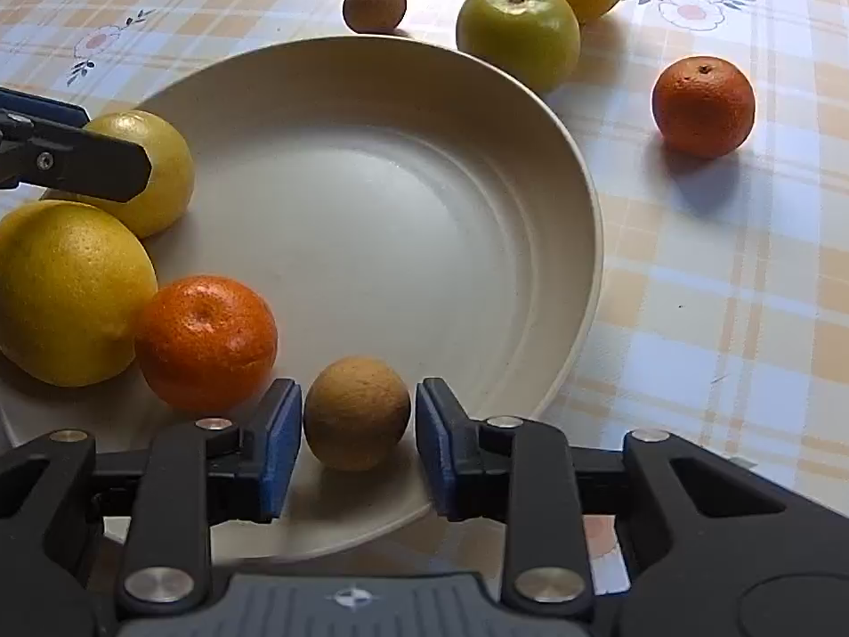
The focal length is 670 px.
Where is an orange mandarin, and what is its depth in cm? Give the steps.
Position in the image: (206, 341)
Endpoints: (134, 346), (278, 346)
Size in pixels = 278 − 134 = 144 px
Actual size ≈ 3.6 cm
Distance = focal length × actual size / size in pixels = 670 × 3.6 / 144 = 16.8 cm
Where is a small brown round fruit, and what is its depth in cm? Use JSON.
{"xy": [358, 412], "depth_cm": 12.5}
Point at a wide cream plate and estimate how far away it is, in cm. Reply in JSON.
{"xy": [447, 211], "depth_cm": 21.2}
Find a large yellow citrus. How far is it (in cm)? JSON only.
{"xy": [59, 292], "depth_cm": 16.4}
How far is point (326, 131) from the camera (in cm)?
24.8
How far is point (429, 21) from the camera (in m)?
0.29
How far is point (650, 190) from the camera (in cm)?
20.4
